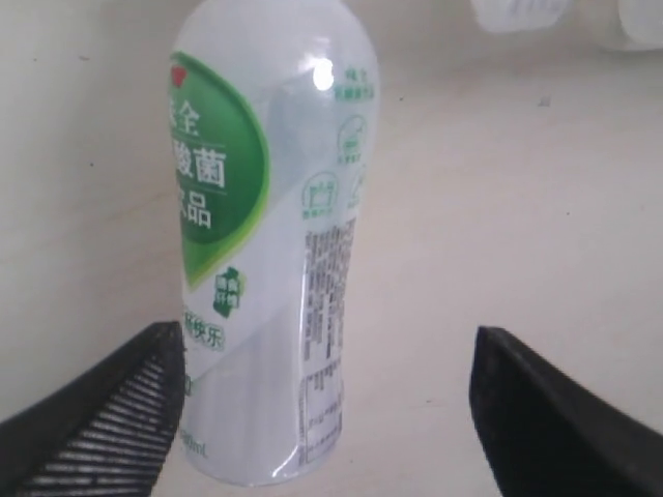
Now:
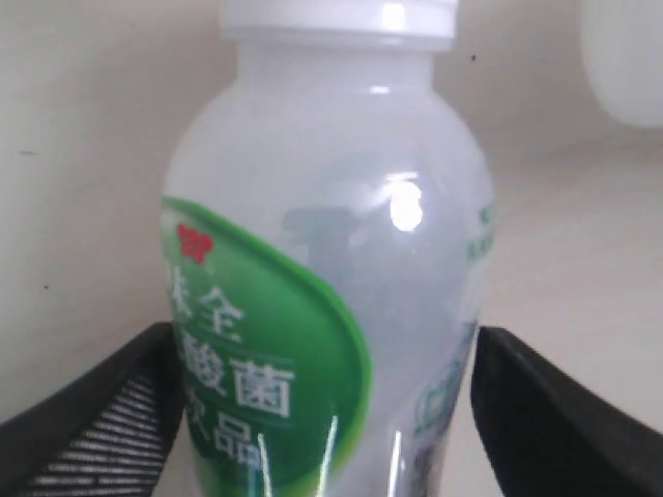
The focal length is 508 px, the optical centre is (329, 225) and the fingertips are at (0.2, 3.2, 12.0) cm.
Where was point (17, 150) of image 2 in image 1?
[76, 56]
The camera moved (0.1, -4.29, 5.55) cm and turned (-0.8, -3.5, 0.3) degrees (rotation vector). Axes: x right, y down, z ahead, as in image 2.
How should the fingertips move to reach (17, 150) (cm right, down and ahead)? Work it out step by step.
In image 1: (76, 56)
Lens distortion: small
Corrected for the turn = (76, 56) rotated by (0.8, 3.5, -0.3) degrees = (112, 54)
Shift in y = 54 − 150 = -96 px
Pixels from centre = 54 − 225 = -171 px
Depth = (focal length × move down − pixels from centre × move ahead) ÷ shift = (508 × (-4.29) − (-171) × 5.55) ÷ (-96) = (-2179.32 − (-949.05)) ÷ (-96) = -1230.27 ÷ (-96) = 12.8 cm
Right of the camera = (x − centre x) × depth ÷ focal length = (17 − 329) × 12.8 ÷ 508 = -7.9 cm
Down from the camera = (y − centre y) × depth ÷ focal length = (150 − 225) × 12.8 ÷ 508 = -1.9 cm
Offset = (right, down, depth) − fingertips = (-7.9, -1.9, 12.8) − (0.2, 3.2, 12.0) = (-8.1, -5.1, 0.8) cm
If I closed now, would that point be between the fingertips? no
